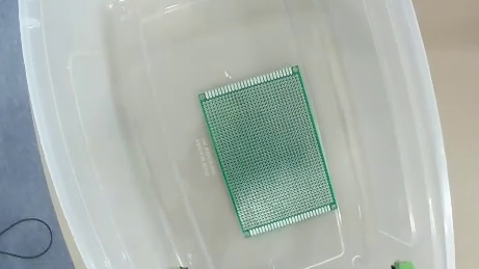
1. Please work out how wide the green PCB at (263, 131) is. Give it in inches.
3.1 in
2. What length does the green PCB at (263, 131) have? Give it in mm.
119 mm
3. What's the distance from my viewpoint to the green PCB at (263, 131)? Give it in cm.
28.7 cm
